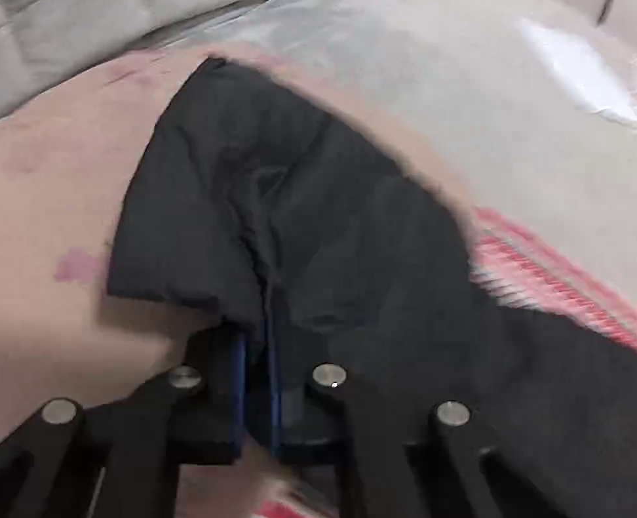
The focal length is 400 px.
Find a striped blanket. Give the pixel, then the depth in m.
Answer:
[565, 282], 0.328 m

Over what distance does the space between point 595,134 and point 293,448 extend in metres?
0.617

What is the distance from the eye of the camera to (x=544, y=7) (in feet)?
2.546

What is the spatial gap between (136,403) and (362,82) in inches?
16.80

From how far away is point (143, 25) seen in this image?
0.351 metres

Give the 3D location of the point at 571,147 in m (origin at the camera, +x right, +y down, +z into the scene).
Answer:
(0.339, -0.130, 0.442)

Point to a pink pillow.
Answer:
[21,244]

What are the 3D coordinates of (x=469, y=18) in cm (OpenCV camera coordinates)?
(28.7, -41.0, 59.5)

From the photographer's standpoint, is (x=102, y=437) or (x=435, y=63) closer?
(x=102, y=437)

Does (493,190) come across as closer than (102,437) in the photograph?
No

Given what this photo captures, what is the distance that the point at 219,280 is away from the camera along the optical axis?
0.108m

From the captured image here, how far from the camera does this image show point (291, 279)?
13.2cm

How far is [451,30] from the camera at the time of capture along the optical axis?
54.8cm

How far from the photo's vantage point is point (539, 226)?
0.359m

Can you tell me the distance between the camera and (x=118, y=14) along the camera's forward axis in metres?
0.320

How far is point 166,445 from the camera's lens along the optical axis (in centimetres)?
6.3

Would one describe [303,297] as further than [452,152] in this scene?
No

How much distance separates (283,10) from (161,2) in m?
0.194

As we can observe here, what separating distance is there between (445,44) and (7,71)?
1.839 ft
